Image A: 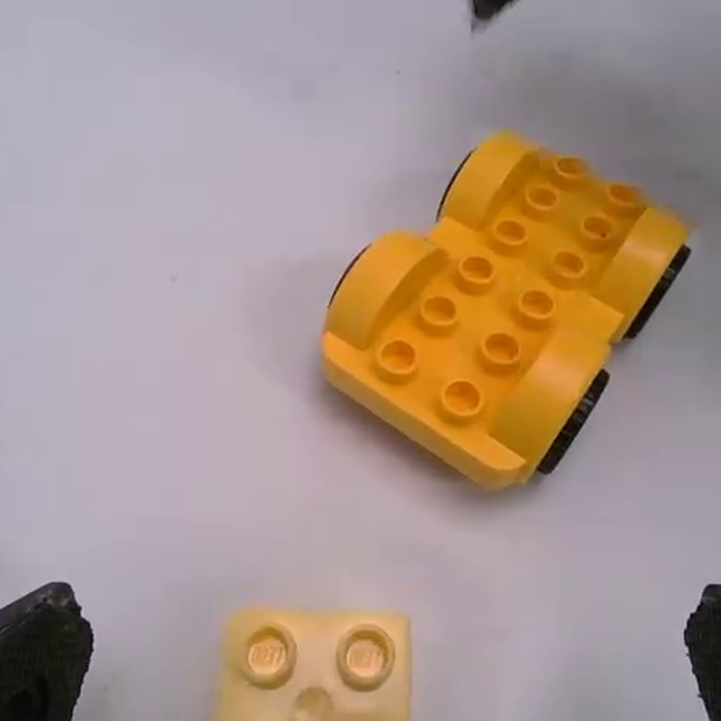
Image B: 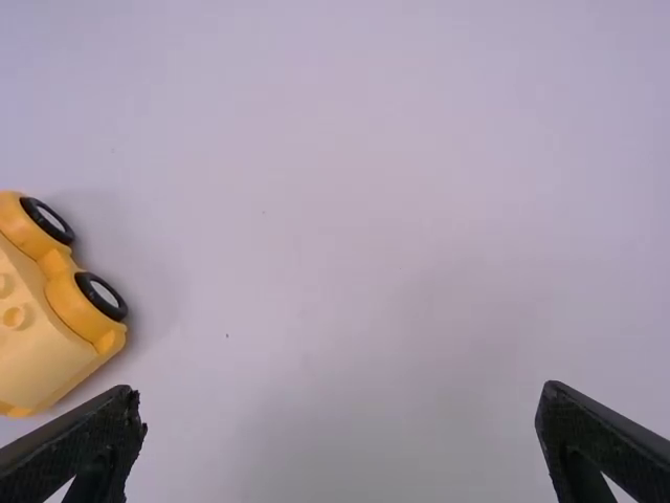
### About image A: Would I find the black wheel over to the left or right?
Right

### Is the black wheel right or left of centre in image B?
Left

